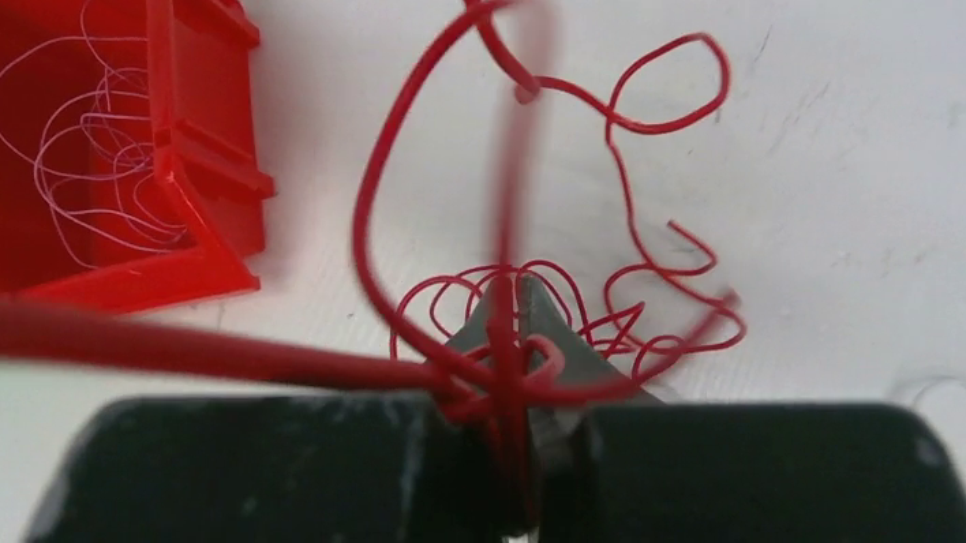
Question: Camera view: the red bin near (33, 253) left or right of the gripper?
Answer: left

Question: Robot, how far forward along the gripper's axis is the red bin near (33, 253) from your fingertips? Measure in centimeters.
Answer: 8.4

